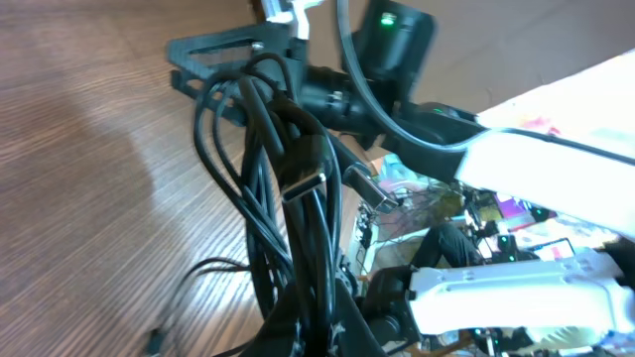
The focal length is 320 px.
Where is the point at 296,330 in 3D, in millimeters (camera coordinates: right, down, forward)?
(-4, 30, 64)

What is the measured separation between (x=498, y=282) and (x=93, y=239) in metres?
0.389

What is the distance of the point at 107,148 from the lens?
1.023 feet

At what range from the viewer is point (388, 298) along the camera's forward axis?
37.2 cm

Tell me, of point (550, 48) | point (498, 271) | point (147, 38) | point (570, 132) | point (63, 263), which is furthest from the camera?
point (570, 132)

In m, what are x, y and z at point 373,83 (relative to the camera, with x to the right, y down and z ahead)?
(0.051, -0.089, 0.298)

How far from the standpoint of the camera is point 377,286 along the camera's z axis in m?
0.398

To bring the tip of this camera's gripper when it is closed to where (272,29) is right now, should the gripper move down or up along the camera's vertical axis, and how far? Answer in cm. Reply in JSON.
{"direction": "up", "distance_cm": 14.4}

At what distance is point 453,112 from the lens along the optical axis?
11.80 inches

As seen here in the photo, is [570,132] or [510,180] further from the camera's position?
[570,132]

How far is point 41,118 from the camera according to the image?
273mm

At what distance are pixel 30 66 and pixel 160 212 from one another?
0.555ft

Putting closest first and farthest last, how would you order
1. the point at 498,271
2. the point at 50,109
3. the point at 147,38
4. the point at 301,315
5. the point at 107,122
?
the point at 301,315 → the point at 50,109 → the point at 107,122 → the point at 498,271 → the point at 147,38

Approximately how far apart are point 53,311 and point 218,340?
155mm

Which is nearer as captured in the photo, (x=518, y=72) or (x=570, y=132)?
(x=518, y=72)

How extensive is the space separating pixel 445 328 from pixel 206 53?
365mm

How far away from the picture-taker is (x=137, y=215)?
12.33 inches

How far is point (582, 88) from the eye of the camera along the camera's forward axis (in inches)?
81.69

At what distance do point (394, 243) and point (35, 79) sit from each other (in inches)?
100.11

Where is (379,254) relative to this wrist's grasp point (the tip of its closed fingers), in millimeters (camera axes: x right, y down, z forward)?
(499, 574, 2517)

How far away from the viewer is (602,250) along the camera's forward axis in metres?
0.316

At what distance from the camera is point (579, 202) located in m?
0.270

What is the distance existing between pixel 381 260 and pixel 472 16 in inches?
84.75

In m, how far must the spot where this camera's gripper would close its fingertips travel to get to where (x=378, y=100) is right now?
0.238

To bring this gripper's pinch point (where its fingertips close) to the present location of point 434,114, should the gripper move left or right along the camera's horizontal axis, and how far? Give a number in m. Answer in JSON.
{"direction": "right", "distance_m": 0.103}

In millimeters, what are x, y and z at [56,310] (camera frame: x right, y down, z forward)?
(-196, 98, 238)

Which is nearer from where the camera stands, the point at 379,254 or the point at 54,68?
the point at 54,68
